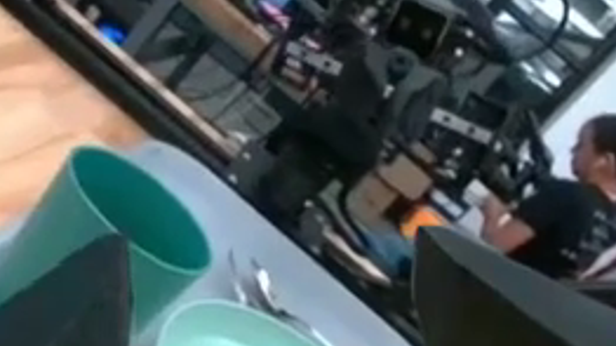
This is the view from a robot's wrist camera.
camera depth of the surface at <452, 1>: 628 millimetres
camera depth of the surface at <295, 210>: 788 millimetres
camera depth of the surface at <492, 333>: 87 millimetres
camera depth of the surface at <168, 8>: 2068 millimetres
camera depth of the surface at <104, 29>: 2780 millimetres
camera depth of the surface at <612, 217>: 2442 millimetres
